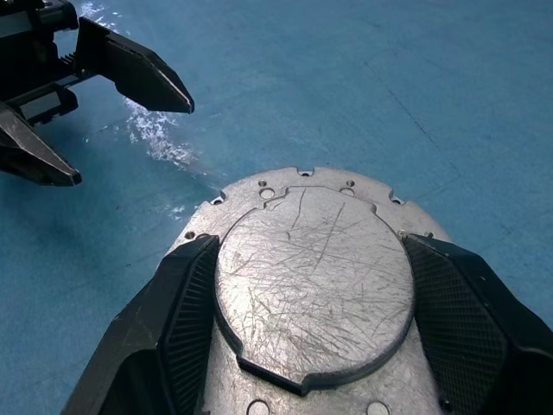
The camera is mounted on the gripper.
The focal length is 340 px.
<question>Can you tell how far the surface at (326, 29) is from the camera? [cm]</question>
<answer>Approximately 26.8 centimetres</answer>
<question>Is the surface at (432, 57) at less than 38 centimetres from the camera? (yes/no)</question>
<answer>Yes</answer>
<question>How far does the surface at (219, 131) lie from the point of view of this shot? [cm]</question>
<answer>Approximately 20.1 centimetres</answer>
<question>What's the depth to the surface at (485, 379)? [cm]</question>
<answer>Approximately 6.4 centimetres</answer>
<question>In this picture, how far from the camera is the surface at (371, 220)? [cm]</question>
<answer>Approximately 10.2 centimetres</answer>
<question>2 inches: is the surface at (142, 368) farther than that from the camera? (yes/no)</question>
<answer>Yes</answer>
